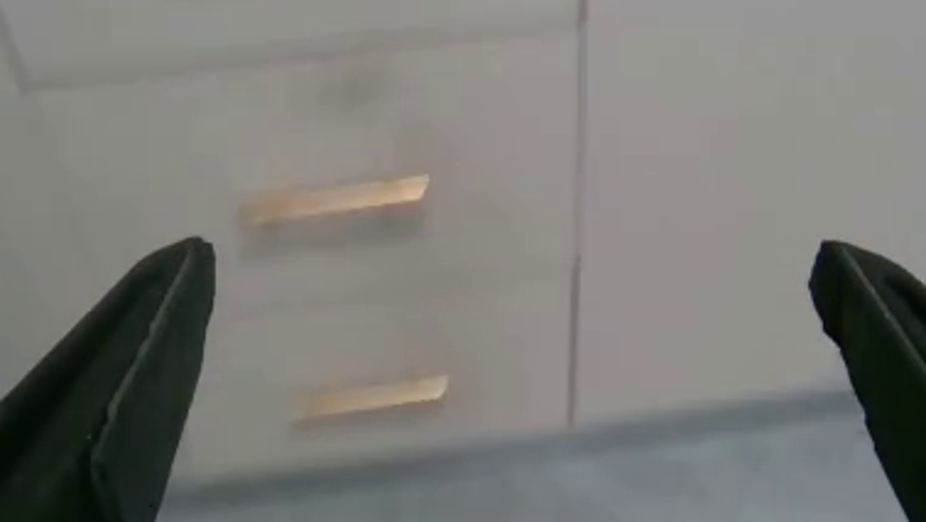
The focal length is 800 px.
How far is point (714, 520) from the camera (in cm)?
88.4
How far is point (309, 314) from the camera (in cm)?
75.3
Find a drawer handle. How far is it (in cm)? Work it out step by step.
Position in the image: (351, 400)
Endpoints: (298, 408), (446, 386)
Size in pixels = sqrt((446 - 298)^2 + (408 - 386)^2) = 150 px
Physical size: about 15.6 cm
Distance = focal length * physical size / size in pixels = 800 * 15.6 / 150 = 83.2 cm
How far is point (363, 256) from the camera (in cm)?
72.0
